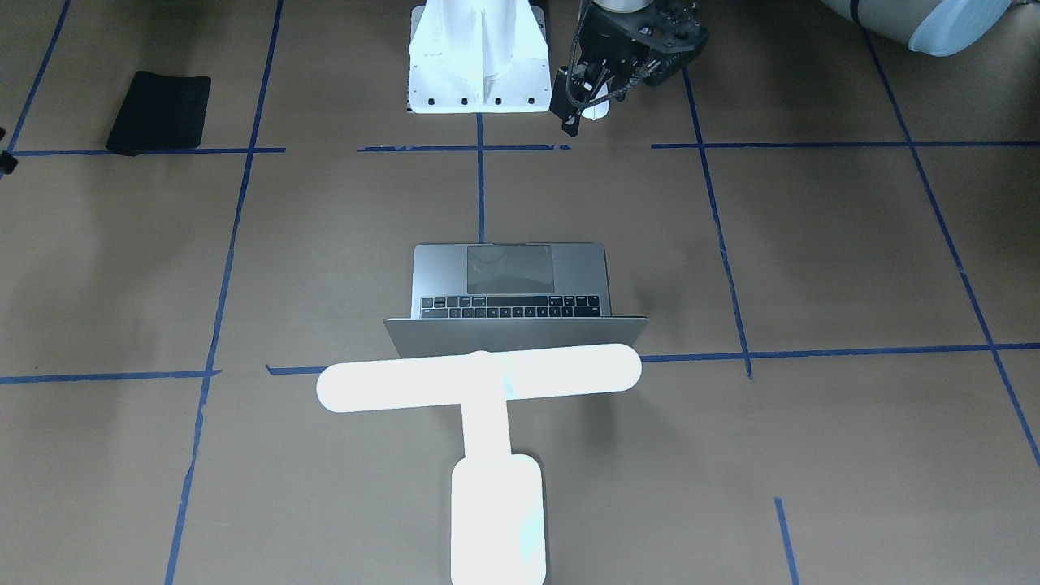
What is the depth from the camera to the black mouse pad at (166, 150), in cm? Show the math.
True size ~ 11.6 cm
Edge pixels: (132, 156), (200, 145)
Size in the image = sqrt((200 - 132)**2 + (156 - 145)**2) = 69 px
Focal length ~ 560 px
Depth = focal length * true size / size in the image = 560 * 11.6 / 69 = 94.1 cm
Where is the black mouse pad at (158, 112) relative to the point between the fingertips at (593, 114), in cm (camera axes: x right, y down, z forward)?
-73.7, -9.4, 28.1
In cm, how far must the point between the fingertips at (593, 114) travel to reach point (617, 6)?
17.9
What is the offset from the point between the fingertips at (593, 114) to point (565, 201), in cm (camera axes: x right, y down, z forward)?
-1.7, 6.8, 24.8
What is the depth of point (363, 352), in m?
0.84
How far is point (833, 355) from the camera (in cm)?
86.6
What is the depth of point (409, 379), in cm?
47.2
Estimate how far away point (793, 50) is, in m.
1.13
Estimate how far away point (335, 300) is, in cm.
86.7
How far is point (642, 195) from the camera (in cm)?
97.1
